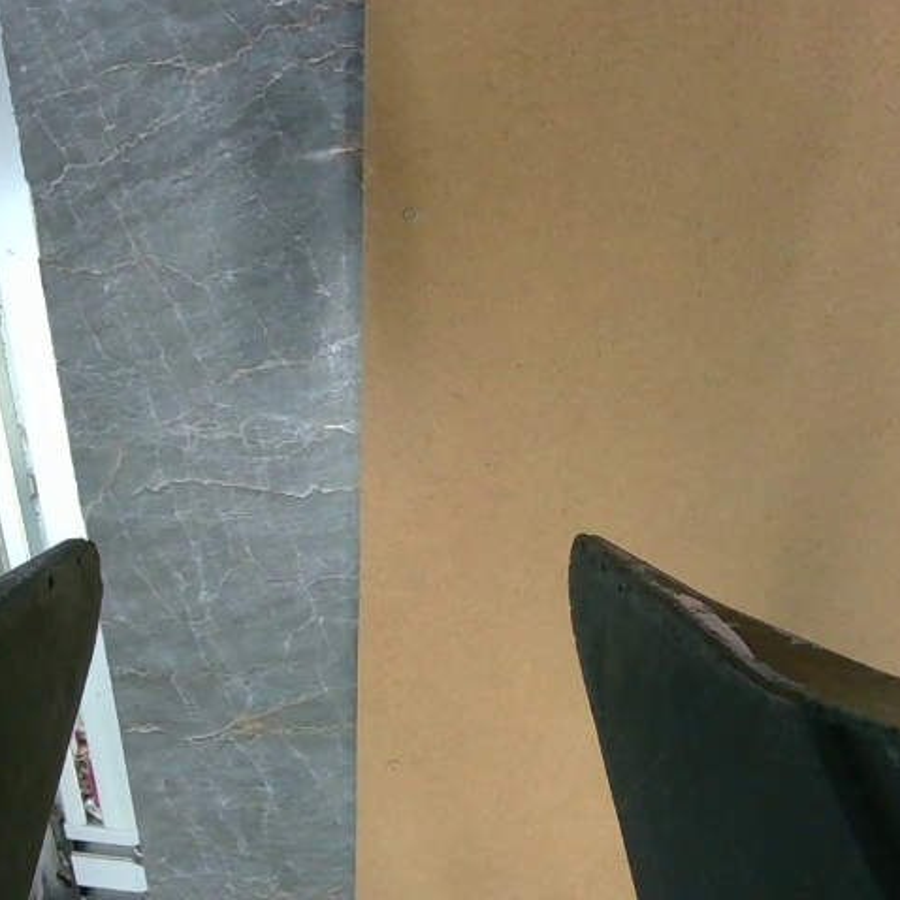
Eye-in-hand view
In this picture, how far from the camera is the brown backing board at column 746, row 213?
=> 8.1 inches
What side-to-side motion aligns the claw with the brown backing board?
=> Right by 4.2 inches
